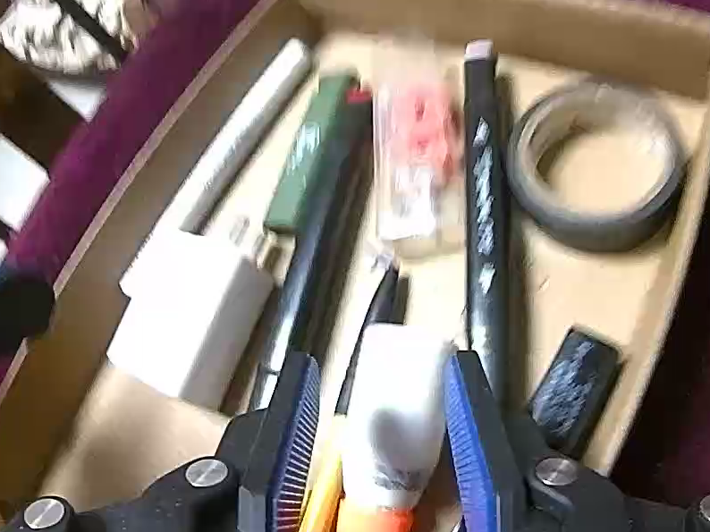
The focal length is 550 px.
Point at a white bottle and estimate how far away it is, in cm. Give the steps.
Pixel: (394, 427)
Edges: (343, 441), (439, 457)
Size in the image = √((439 - 343)² + (457 - 441)²) = 97 px
True size ≈ 2.6 cm
Depth = focal length · true size / size in the image = 550 · 2.6 / 97 = 14.7 cm
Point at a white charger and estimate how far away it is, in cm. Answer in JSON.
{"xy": [200, 294], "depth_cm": 18.1}
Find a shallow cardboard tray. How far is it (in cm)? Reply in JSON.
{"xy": [548, 32], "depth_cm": 18.8}
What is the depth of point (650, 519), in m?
0.071
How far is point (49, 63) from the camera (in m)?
1.775
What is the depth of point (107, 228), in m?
0.219
